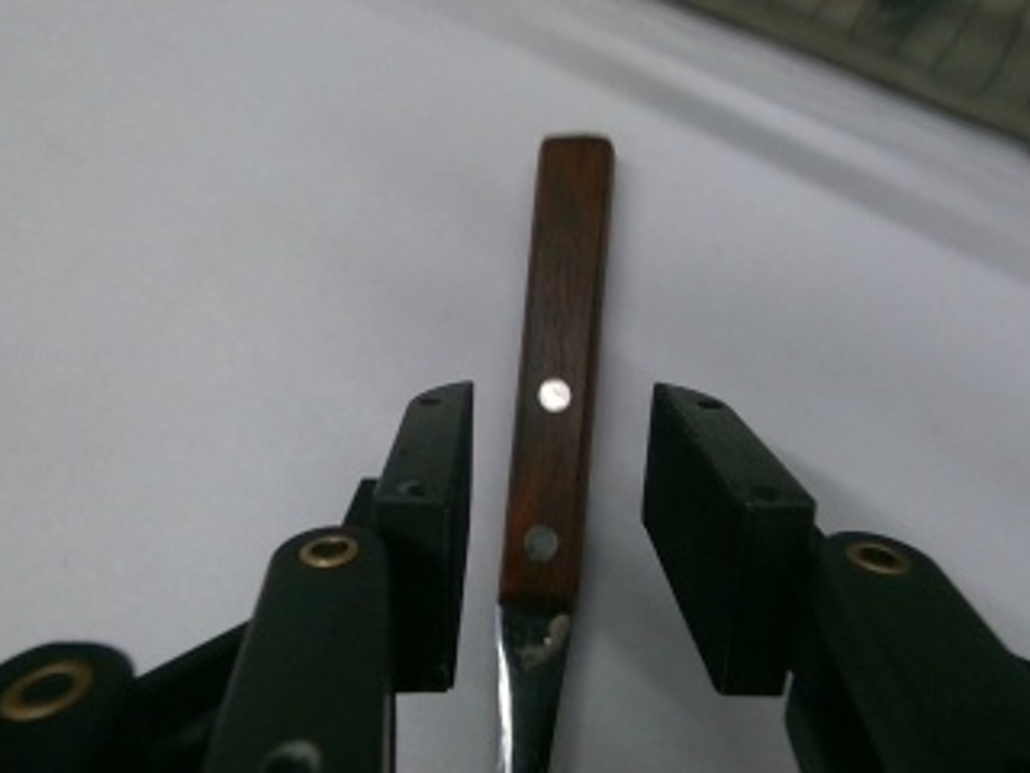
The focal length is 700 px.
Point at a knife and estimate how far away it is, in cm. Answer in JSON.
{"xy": [555, 381], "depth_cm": 13.0}
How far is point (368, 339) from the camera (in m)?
0.140
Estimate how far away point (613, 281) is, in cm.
14.7
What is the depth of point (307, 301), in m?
0.145
